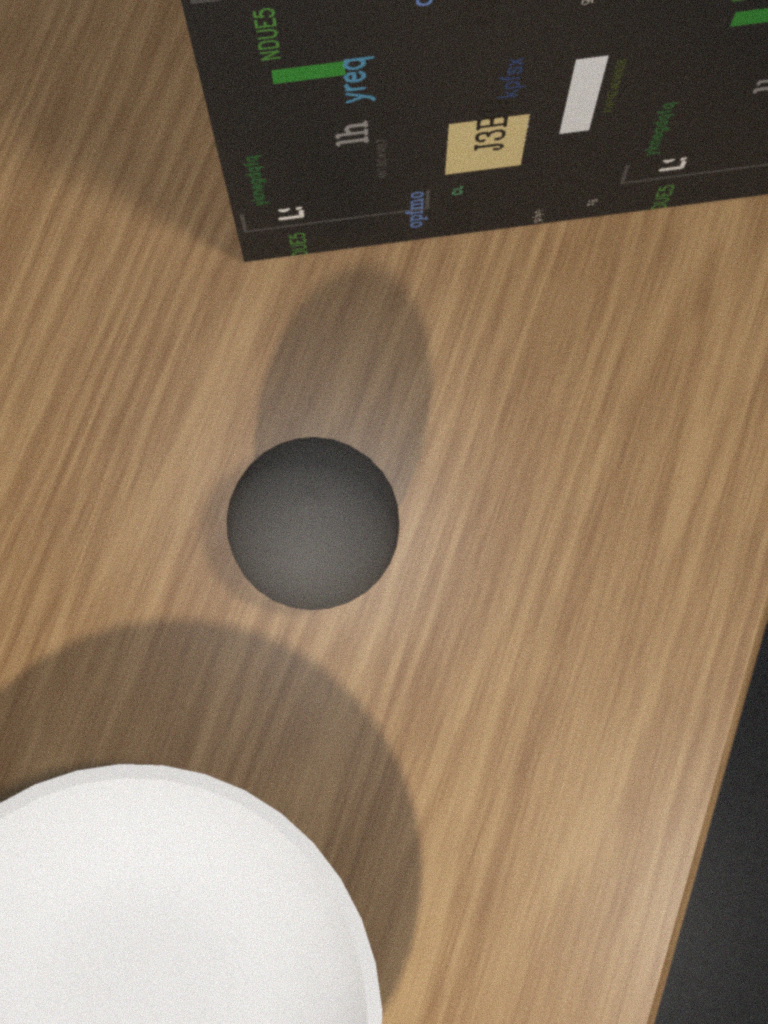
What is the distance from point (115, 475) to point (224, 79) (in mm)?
109

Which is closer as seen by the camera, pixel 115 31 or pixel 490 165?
pixel 490 165

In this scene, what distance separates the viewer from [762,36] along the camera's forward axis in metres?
0.291

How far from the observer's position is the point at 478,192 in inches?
13.45

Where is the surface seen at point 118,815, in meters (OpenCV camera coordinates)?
(-0.059, 0.068, 0.313)

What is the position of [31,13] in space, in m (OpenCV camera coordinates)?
(-0.095, -0.135, 0.381)

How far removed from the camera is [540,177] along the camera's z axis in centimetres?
33.8

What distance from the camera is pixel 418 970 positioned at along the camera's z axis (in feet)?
1.045

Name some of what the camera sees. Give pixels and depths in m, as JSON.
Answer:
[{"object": "ball", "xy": [313, 523], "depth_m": 0.304}]

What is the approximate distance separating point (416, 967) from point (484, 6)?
206 mm

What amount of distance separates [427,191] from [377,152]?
0.025 metres

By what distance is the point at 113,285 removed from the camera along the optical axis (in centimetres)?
36.1

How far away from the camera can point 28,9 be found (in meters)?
0.381

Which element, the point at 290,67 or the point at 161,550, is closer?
the point at 290,67

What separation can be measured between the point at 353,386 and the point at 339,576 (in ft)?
0.209

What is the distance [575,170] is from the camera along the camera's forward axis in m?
0.337

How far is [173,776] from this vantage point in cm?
30.4
